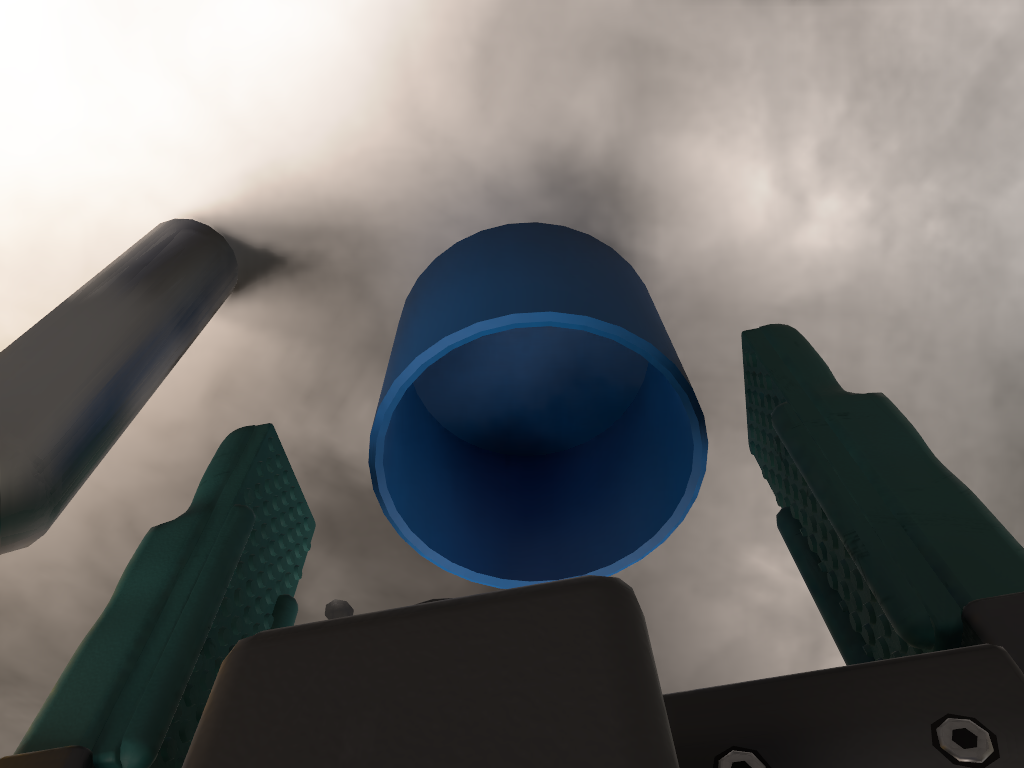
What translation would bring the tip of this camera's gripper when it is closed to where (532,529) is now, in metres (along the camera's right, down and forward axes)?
(0.005, 0.027, 0.036)

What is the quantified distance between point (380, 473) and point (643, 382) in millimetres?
83

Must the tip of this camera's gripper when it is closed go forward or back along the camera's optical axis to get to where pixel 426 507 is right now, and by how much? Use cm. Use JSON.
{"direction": "forward", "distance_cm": 2.3}

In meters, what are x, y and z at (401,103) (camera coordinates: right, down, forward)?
(-0.026, -0.065, 0.177)

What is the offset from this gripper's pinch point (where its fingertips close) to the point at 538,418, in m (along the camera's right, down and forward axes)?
(0.007, 0.000, 0.058)

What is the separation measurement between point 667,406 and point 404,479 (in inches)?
2.59

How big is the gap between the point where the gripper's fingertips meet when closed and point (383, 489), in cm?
3.1

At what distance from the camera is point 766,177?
18.7cm

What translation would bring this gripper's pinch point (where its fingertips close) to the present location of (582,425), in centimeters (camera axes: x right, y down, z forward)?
(2.0, 0.2, 5.9)

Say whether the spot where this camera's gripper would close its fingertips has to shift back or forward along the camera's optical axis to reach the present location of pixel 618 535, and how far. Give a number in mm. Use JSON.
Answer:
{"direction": "forward", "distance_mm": 23}

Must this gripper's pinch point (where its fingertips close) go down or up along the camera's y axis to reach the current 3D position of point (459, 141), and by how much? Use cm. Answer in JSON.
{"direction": "up", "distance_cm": 6.8}

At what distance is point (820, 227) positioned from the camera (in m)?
0.194

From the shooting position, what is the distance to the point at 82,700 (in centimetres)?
9.7

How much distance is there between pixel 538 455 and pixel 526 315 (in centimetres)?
8.5

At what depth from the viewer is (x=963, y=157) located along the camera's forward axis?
0.186 m

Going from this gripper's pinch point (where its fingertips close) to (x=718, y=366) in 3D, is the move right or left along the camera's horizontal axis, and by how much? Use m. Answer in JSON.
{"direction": "right", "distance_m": 0.058}

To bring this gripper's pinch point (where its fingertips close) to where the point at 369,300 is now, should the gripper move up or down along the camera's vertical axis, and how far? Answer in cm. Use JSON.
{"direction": "up", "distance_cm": 3.2}

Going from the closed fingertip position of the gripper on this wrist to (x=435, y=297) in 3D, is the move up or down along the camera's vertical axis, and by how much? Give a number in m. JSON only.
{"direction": "up", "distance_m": 0.030}

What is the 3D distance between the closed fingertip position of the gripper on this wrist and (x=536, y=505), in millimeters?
49

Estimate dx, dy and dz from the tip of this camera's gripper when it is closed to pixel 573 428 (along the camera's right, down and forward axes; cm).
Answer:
(1.7, 0.2, 6.0)
